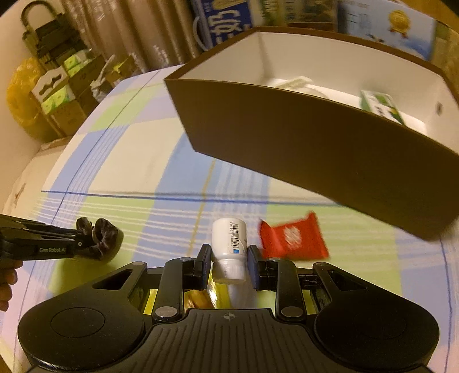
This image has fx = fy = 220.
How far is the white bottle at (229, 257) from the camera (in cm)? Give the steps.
True span: about 4.4 cm
Edge pixels: (229, 217), (229, 284)
Apparent span = 284 - 217 = 67 px
Depth = focal length * true span / apparent span = 220 * 4.4 / 67 = 14.4 cm
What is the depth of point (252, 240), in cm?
21.6
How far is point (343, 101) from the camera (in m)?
0.311
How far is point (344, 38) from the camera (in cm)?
23.8
